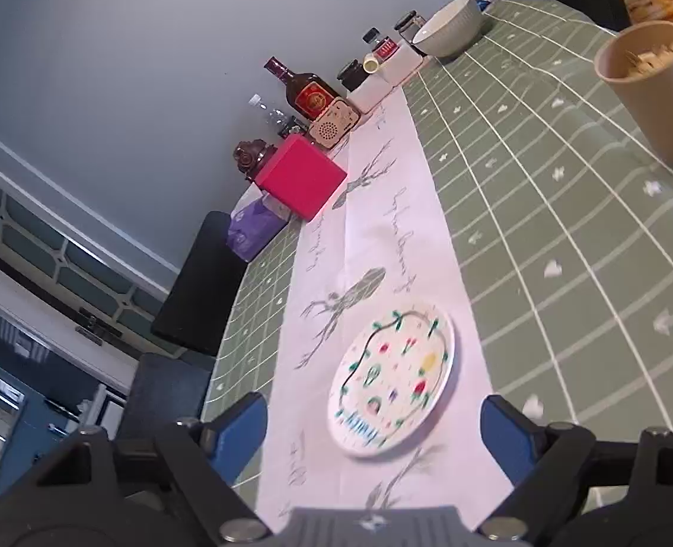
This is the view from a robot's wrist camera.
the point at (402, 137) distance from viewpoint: 69 cm
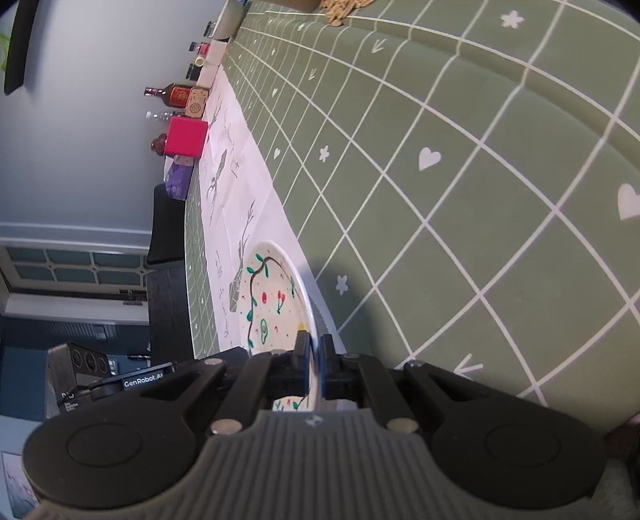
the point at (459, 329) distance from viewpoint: 12 cm
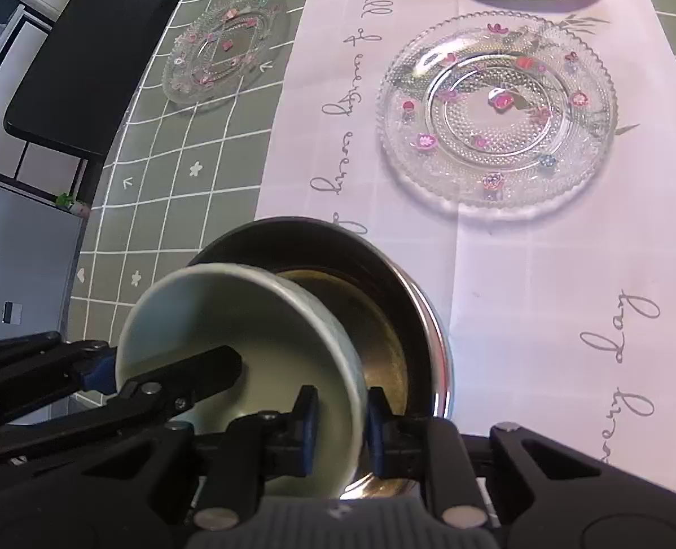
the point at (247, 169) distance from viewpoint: 31 cm
